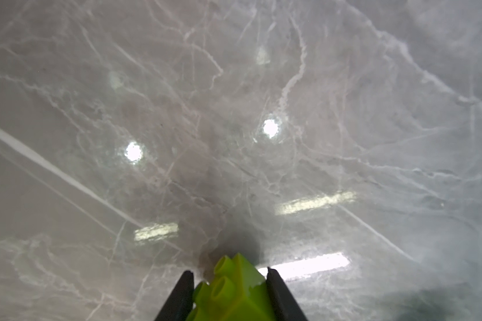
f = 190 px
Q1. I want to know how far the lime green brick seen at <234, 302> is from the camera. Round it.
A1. Approximately 7cm

